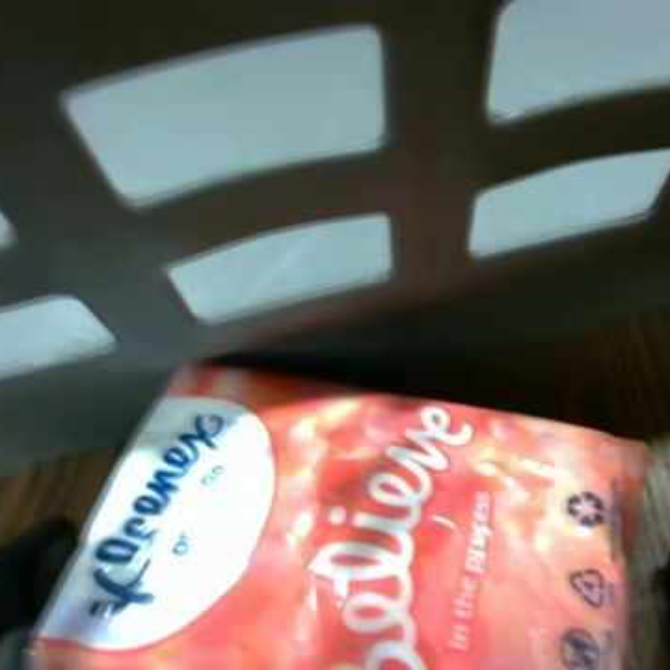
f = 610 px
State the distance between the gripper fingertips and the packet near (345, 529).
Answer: 0.017 metres
